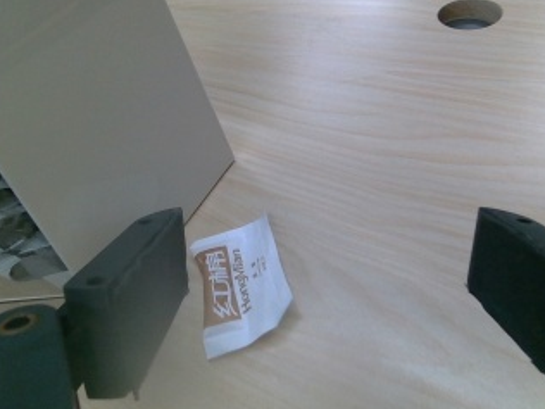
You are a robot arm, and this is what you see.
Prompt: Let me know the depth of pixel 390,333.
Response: Approx. 168 mm.

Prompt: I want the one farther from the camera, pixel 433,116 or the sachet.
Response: Pixel 433,116.

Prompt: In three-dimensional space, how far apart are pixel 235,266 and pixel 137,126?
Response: Approx. 88 mm.

